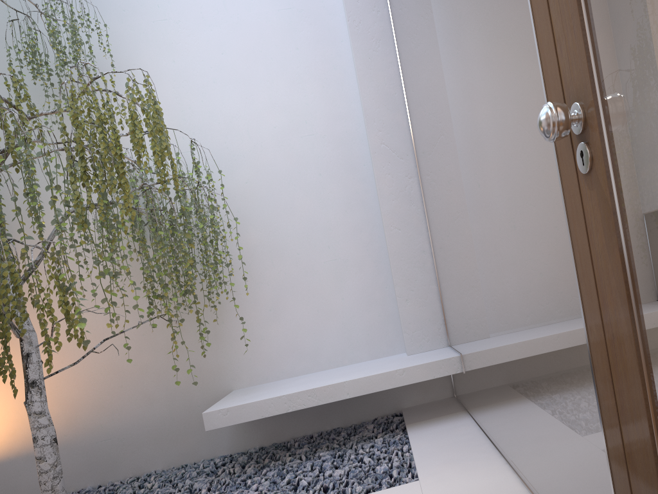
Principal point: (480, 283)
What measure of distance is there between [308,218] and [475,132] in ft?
7.18

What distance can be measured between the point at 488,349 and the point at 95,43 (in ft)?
10.9

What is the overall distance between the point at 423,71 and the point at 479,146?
1.12 m

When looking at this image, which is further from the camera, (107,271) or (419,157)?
(419,157)

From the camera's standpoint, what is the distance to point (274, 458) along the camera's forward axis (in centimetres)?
333

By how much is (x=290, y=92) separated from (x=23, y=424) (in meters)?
2.68

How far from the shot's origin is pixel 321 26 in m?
3.76

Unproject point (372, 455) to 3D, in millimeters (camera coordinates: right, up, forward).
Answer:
(-579, -944, 2966)

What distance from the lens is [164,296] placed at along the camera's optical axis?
9.35 feet

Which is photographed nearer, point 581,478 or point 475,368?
point 581,478

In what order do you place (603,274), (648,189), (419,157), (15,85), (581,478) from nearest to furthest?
1. (648,189)
2. (603,274)
3. (581,478)
4. (15,85)
5. (419,157)

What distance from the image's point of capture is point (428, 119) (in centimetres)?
287

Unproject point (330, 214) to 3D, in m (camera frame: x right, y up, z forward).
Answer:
(-1.06, 0.48, 3.76)

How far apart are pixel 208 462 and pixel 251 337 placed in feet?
2.74

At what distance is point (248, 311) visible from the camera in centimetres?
364

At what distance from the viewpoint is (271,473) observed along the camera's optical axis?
2.97 meters

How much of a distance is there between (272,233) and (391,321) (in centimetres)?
101

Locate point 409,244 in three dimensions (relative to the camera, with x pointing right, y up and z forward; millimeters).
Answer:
(-495, 268, 3670)

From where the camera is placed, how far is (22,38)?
11.2ft

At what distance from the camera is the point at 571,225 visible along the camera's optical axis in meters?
1.15

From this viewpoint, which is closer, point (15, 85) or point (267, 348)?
point (15, 85)

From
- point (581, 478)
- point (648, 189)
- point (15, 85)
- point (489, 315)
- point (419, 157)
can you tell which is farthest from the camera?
point (419, 157)

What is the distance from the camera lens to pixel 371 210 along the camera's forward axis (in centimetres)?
381
